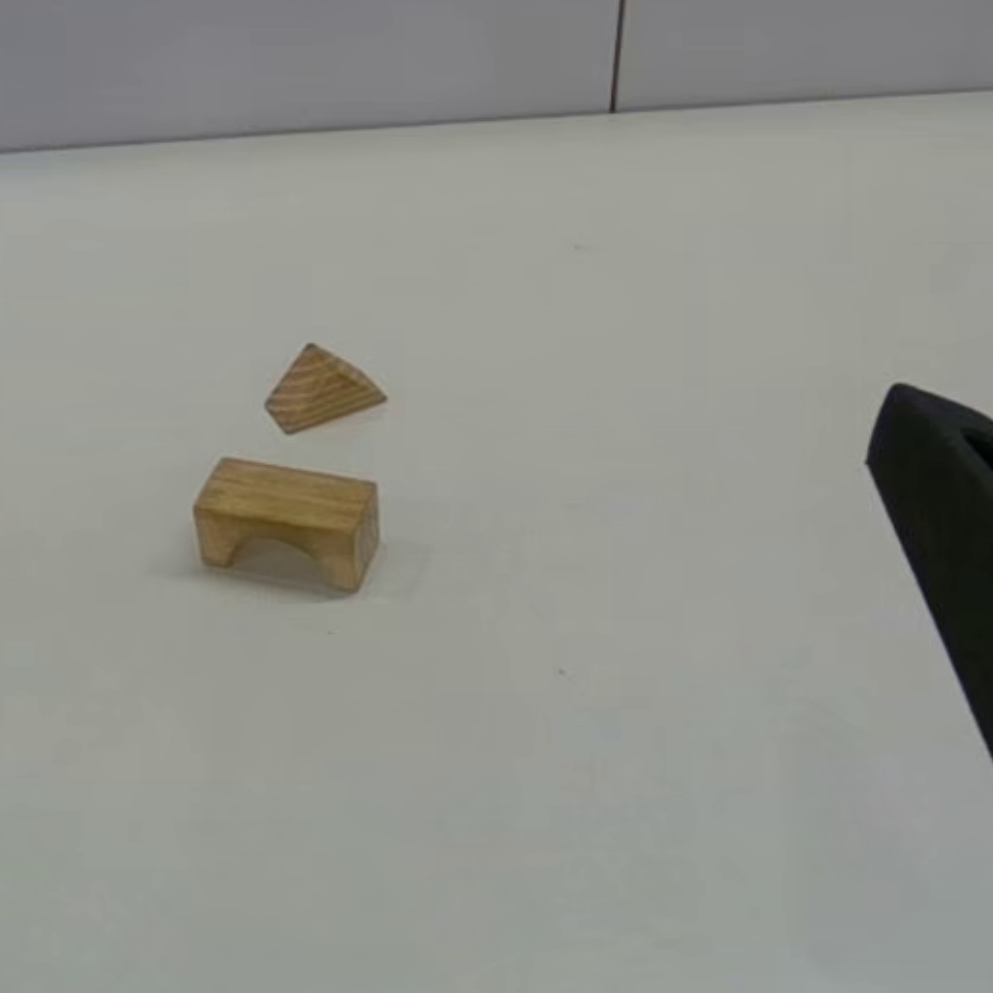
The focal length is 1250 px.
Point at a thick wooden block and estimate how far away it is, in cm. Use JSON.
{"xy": [307, 509], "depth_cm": 43.5}
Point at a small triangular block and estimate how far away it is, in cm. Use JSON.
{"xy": [324, 390], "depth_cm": 53.2}
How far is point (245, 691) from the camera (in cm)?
41.4
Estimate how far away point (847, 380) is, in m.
0.53
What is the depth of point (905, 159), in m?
0.68
